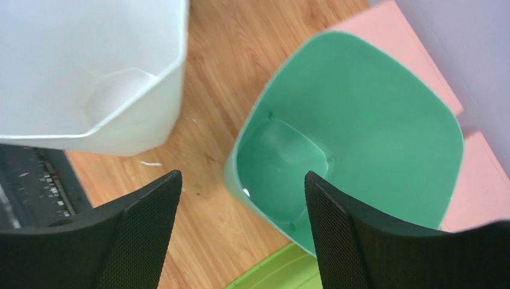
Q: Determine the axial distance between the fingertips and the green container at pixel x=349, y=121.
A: 19.7 cm
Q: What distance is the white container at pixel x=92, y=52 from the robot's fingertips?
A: 36.6 cm
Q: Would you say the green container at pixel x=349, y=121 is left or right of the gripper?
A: Right
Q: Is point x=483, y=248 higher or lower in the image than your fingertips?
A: Lower
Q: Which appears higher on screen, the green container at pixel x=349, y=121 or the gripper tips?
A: The green container at pixel x=349, y=121
